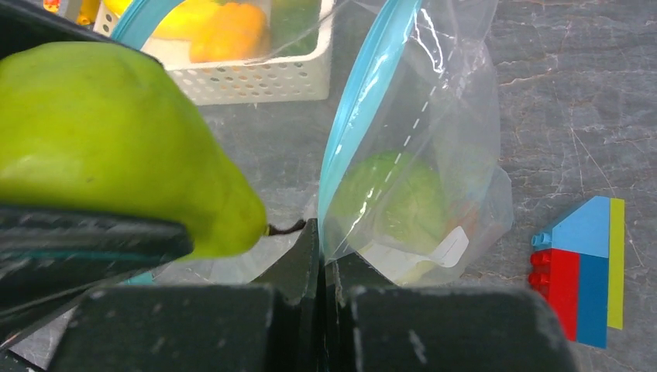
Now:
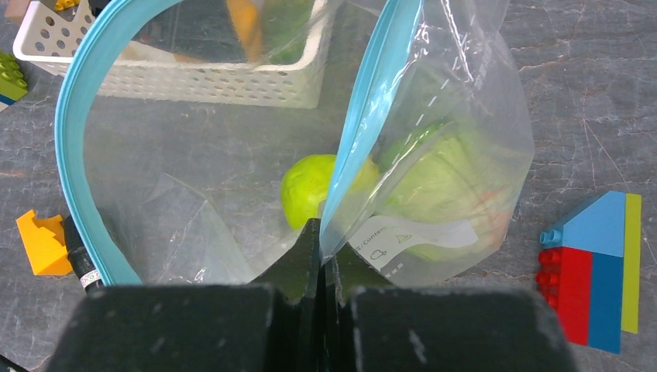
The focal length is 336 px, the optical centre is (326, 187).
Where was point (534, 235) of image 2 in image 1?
[526, 238]
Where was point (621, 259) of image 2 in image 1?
[607, 259]
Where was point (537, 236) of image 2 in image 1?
[529, 239]
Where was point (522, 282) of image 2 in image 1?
[515, 283]
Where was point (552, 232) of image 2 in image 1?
[542, 234]
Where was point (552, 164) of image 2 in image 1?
[543, 171]
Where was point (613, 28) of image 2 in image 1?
[597, 43]
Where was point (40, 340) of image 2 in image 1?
hidden
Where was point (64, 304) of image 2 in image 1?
hidden
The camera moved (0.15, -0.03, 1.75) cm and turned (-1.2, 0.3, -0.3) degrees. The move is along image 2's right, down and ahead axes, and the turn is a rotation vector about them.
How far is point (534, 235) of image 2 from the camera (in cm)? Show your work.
In image 1: (526, 238)
Lens distortion: small
With the camera's turn undone = (526, 238) rotated by (1.2, -0.3, 0.3) degrees = (523, 232)
Disparity in x = 523 - 534 = -11 px
Pixels from centre = 523 - 326 = 197 px
Depth = (focal length × move right - pixels from centre × move ahead) / disparity = (336 × 0.15 - 197 × 1.75) / (-11) = (50.4 - 344.75) / (-11) = -294.35 / (-11) = 26.8 cm
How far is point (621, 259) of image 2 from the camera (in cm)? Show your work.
In image 1: (607, 259)
Lens distortion: small
With the camera's turn undone = (607, 259) rotated by (1.2, -0.3, 0.3) degrees = (602, 253)
Disparity in x = 602 - 621 = -19 px
Pixels from centre = 602 - 326 = 276 px
Depth = (focal length × move right - pixels from centre × move ahead) / disparity = (336 × 0.15 - 276 × 1.75) / (-19) = (50.4 - 483) / (-19) = -432.6 / (-19) = 22.8 cm
